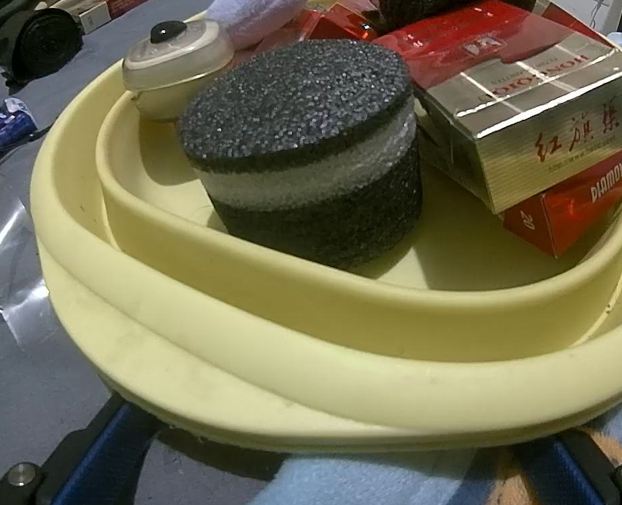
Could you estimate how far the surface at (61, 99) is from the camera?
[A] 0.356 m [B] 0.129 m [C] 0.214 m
C
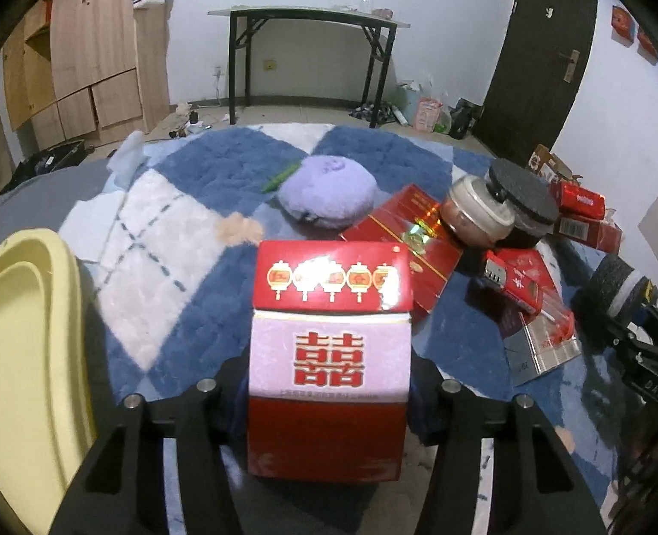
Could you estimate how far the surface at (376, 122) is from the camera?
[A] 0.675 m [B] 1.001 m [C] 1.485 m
C
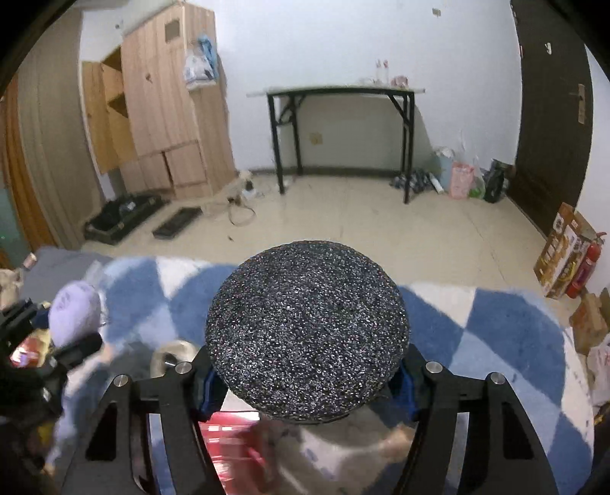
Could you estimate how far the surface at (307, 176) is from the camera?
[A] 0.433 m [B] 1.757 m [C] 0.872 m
B
